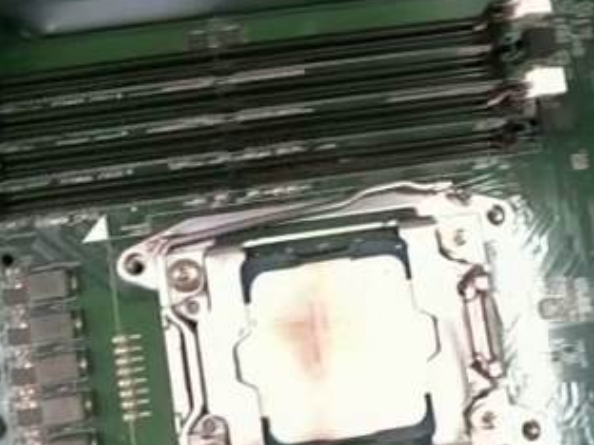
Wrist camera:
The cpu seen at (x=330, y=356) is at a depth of nineteen centimetres.
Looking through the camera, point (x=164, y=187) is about nineteen centimetres away.
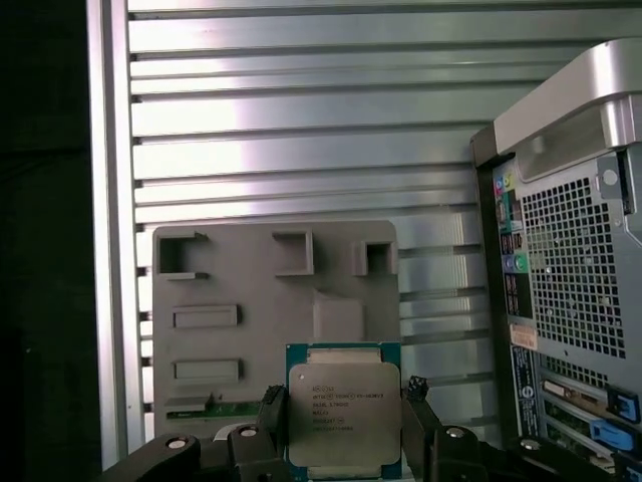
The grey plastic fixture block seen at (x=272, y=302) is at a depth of thirty-five centimetres.
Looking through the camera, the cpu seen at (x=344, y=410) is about fifteen centimetres away.
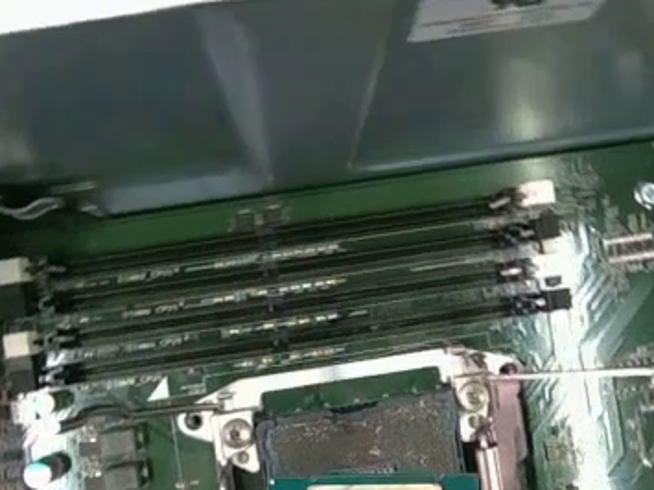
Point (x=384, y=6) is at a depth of eleven centimetres.
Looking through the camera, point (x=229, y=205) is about twenty-two centimetres away.
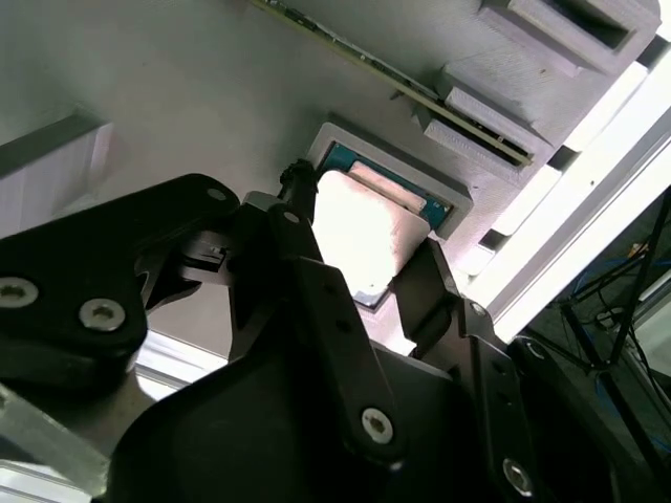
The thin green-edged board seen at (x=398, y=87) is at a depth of eleven centimetres.
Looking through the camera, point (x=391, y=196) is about fourteen centimetres away.
